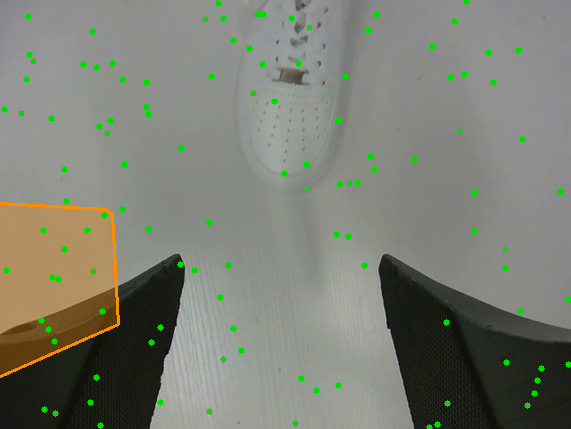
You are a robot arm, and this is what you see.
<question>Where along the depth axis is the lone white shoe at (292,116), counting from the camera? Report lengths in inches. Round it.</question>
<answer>11 inches</answer>
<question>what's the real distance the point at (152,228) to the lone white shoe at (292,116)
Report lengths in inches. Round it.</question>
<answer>7 inches</answer>
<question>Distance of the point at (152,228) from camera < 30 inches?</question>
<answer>yep</answer>
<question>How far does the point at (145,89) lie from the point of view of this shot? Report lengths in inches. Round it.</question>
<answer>14 inches</answer>
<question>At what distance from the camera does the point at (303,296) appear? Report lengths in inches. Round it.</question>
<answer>13 inches</answer>
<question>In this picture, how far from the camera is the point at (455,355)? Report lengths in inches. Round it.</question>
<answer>3 inches</answer>
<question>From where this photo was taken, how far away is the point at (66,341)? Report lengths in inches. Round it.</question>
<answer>3 inches</answer>
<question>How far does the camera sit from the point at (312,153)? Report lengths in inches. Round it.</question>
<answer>11 inches</answer>
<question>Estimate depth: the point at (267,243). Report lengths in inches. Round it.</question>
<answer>13 inches</answer>
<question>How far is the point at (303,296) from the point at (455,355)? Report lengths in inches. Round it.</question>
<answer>10 inches</answer>
